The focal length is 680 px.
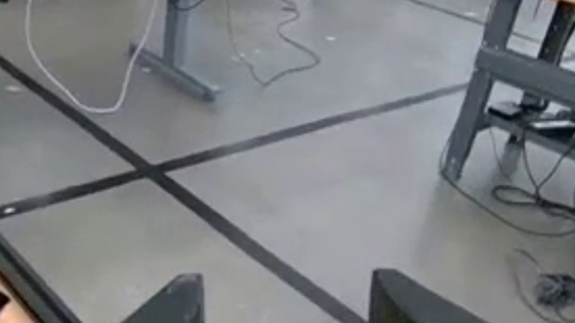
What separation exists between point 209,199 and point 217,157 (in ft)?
1.081

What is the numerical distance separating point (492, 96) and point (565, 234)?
2.101 ft

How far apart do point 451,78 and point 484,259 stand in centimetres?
181.0

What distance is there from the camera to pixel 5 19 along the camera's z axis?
3.630 metres

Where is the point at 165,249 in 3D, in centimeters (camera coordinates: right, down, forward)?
(-37.8, 27.0, 204.1)

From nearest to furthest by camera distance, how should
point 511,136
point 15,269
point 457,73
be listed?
1. point 15,269
2. point 511,136
3. point 457,73

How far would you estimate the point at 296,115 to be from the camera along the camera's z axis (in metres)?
3.122

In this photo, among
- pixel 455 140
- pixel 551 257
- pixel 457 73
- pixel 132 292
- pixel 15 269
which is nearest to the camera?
pixel 15 269

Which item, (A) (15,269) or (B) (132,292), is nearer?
(A) (15,269)

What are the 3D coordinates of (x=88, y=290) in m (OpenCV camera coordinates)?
(-0.551, 0.357, 1.805)

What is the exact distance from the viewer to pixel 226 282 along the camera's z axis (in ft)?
6.434

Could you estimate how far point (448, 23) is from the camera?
4886 millimetres

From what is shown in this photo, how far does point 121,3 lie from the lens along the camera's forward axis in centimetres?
423.8

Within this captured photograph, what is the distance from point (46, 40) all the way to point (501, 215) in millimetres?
2369

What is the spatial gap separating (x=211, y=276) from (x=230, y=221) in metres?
0.314

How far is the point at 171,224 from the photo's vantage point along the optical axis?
85.56 inches

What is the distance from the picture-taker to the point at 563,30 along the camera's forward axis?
2.860 metres

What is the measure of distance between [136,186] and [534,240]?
1.430 metres

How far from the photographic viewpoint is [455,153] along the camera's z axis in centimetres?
282.5

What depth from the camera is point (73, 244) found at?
6.473ft

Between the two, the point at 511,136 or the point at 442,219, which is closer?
the point at 442,219

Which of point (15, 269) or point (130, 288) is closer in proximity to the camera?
point (15, 269)

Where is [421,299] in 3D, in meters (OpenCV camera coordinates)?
(0.018, 0.019, 0.095)
